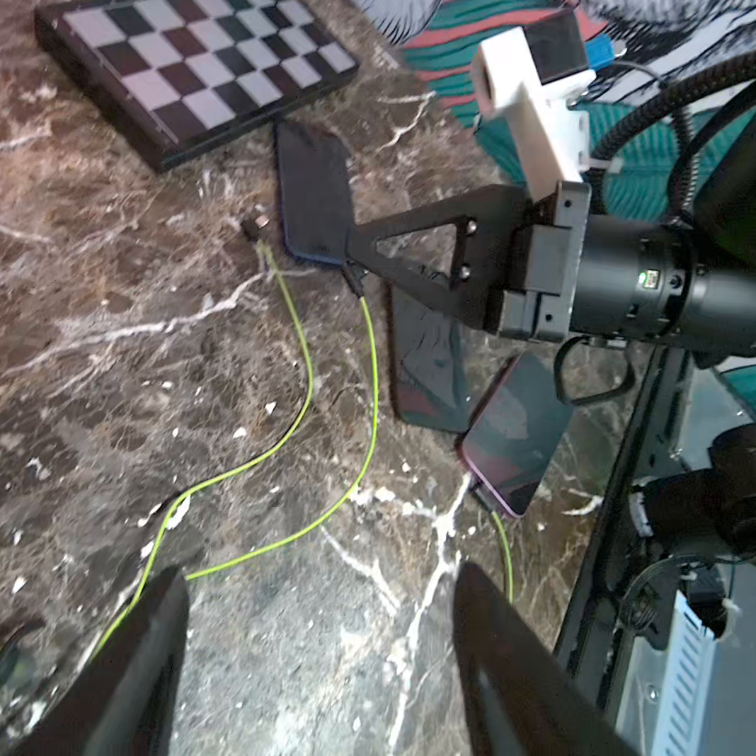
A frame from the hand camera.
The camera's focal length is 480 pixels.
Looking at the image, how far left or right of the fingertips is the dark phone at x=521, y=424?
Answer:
17.8 cm right
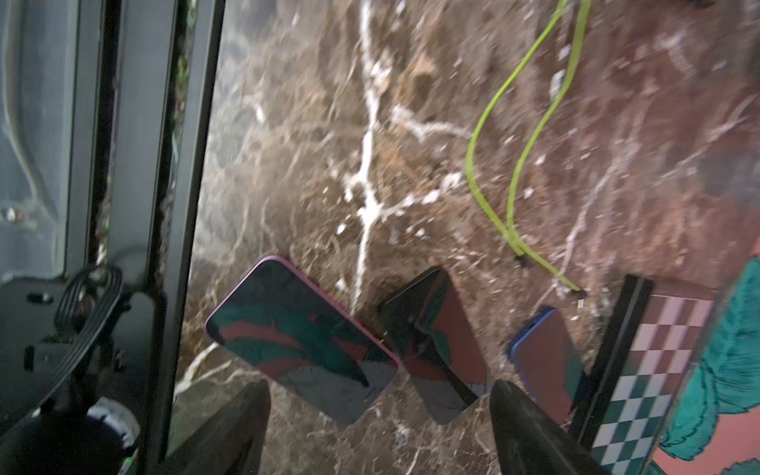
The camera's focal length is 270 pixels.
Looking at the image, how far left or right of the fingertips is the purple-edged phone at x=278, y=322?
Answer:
7.4 cm left
